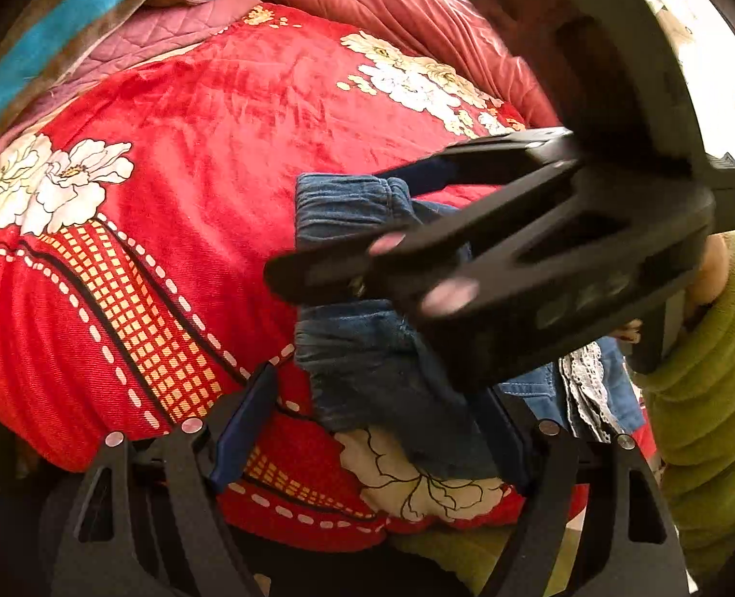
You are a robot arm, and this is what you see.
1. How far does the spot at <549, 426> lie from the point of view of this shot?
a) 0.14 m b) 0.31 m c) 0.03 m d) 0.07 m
d) 0.07 m
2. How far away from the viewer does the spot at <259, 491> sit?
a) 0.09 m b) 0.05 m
a) 0.09 m
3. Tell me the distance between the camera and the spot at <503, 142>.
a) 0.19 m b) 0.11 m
b) 0.11 m
